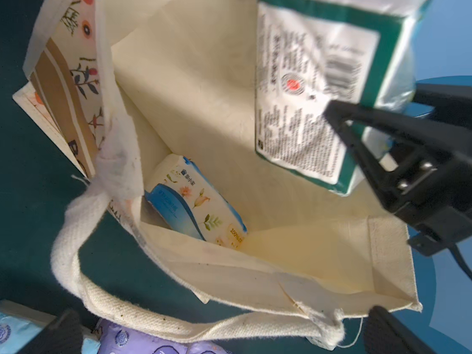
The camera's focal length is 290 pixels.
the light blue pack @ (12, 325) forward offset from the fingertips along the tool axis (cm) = 9
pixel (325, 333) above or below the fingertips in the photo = below
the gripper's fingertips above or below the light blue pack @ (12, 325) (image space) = above
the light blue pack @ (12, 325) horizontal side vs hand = left
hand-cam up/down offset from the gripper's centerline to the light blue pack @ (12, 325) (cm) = 16 down
